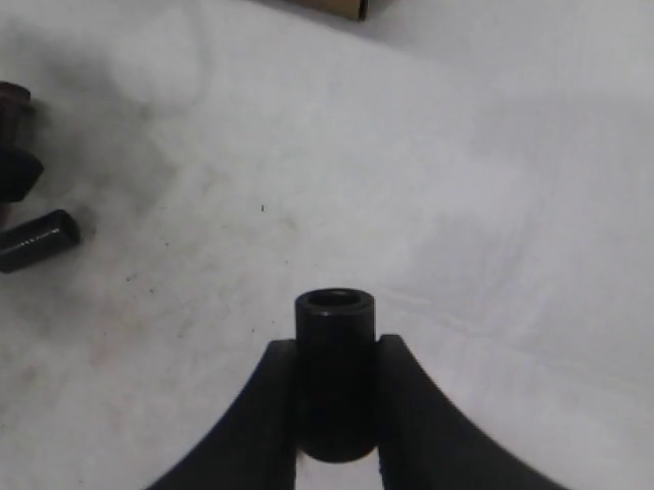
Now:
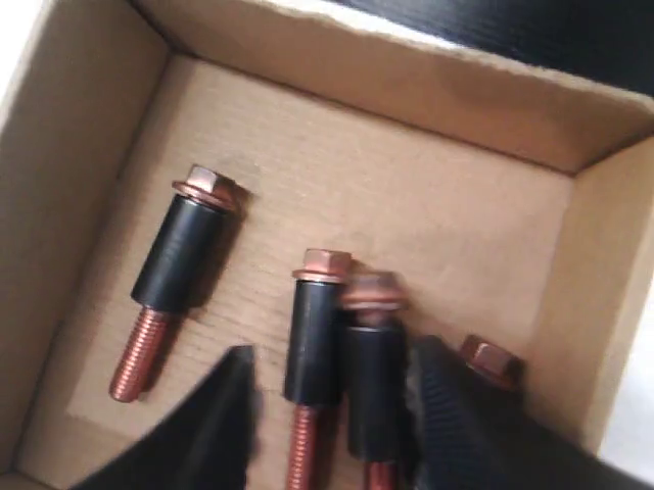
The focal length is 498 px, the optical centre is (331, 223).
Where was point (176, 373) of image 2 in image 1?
out of view
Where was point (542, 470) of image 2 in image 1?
on the gripper
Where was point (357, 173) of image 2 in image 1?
out of view
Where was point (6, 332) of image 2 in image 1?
out of view
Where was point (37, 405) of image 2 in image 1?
out of view
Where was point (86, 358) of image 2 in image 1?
out of view
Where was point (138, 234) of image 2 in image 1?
out of view
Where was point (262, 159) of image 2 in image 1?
out of view
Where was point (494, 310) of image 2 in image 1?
out of view
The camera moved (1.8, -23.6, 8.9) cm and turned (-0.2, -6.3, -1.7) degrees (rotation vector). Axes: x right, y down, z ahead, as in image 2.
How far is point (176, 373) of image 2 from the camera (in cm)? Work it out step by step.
In image 1: out of view, so can't triangulate
Estimated depth ≈ 14.4 cm
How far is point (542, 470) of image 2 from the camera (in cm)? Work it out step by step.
In image 1: it moves with the camera, so can't triangulate
Estimated depth ≈ 6.7 cm
